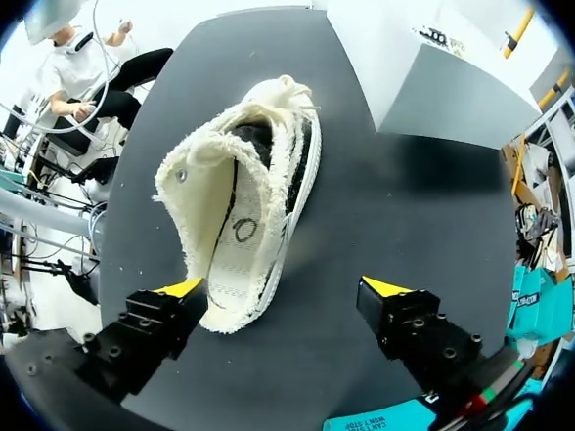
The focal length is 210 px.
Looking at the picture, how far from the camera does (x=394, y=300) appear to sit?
0.076 meters

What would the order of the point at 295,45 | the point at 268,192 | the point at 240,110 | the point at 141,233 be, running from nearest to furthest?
the point at 268,192, the point at 240,110, the point at 141,233, the point at 295,45

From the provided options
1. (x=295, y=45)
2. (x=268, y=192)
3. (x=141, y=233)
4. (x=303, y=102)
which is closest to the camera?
(x=268, y=192)

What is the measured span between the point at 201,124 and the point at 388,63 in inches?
9.53

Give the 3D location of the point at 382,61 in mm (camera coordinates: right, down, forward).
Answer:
(105, -166, 158)

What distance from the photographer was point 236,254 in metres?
0.194

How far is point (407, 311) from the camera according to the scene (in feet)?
0.217

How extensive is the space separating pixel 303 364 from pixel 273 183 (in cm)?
19.0

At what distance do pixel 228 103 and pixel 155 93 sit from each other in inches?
6.95

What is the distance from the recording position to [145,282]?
0.203 m

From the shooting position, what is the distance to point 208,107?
24.9cm

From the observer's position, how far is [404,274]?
0.190m

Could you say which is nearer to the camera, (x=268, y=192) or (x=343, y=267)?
(x=268, y=192)

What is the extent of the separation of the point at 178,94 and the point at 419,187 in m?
0.382

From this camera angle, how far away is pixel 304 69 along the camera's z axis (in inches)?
10.01

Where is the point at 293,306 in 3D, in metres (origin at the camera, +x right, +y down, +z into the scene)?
(0.006, 0.091, 0.192)

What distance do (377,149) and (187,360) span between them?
13.57 inches

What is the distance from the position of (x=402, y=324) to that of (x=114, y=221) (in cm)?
33.9

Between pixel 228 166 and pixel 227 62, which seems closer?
pixel 228 166

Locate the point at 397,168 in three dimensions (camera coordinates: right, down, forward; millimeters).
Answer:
(130, -55, 215)

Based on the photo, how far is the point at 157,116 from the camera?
0.840 feet

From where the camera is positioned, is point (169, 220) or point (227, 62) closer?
point (169, 220)

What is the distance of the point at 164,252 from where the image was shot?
0.687 ft
